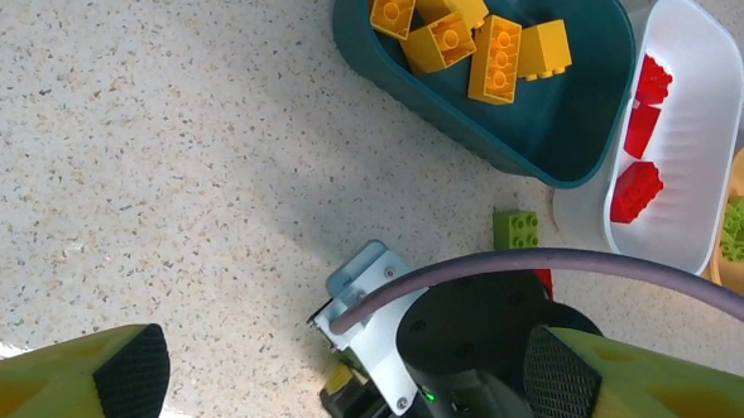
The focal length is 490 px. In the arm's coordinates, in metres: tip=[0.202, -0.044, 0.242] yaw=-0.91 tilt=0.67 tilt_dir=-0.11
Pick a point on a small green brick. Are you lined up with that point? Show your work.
Small green brick: pixel (514, 227)
Going straight down, the gripper lands at: (164, 224)
Offset right in the picture ~ 0.271 m
Offset up in the picture ~ -0.015 m
Picture right, in the arm's axes = (cos(yaw), sin(yaw)) = (cos(-0.91), sin(-0.91)) = (0.614, -0.790)
Picture up, in the arm's axes = (-sin(yaw), cos(yaw)) = (0.790, 0.614)
Move = offset right * picture right + offset up * picture up = 0.271 * (0.614, -0.790) + (-0.015) * (0.790, 0.614) = (0.155, -0.223) m
Goal = tip + move = (0.202, -0.044) + (0.155, -0.223) = (0.357, -0.267) m
Length of the move = sqrt(0.155**2 + (-0.223)**2) = 0.272 m
Lined up (within 0.02 m)? 0.272 >= 0.02, so no
